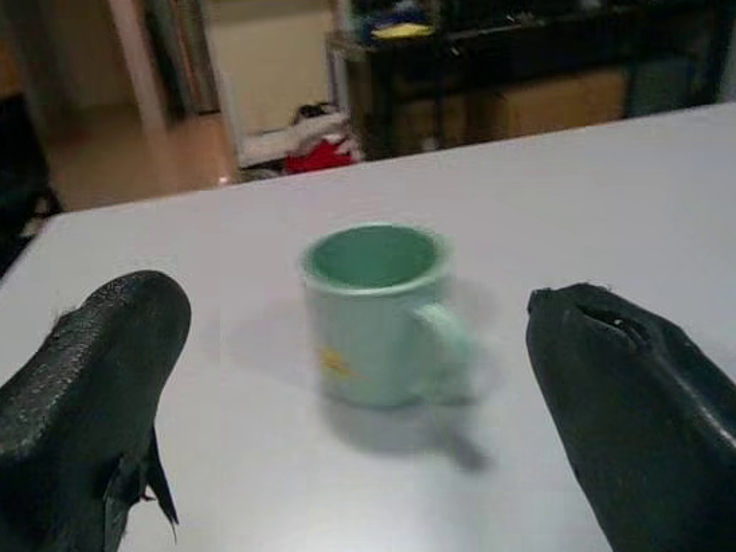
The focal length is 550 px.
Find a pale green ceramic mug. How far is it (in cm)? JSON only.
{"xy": [394, 348], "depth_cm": 28.8}
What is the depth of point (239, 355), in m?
0.365
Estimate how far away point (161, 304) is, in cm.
9.0
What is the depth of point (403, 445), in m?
0.283
